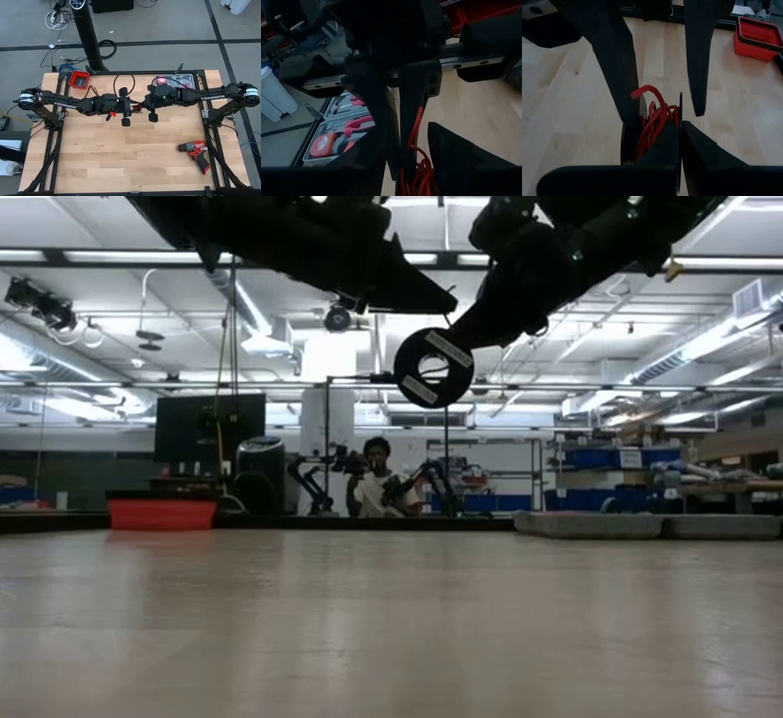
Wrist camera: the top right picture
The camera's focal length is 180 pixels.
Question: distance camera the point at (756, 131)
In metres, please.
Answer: around 0.310 m

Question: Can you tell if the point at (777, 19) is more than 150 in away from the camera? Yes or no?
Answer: no

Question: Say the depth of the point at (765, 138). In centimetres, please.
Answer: around 30.2 cm

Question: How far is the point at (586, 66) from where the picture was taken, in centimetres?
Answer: around 37.3 cm

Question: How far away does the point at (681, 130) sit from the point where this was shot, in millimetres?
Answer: around 87 mm

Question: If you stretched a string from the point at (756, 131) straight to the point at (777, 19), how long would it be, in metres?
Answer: around 2.757 m

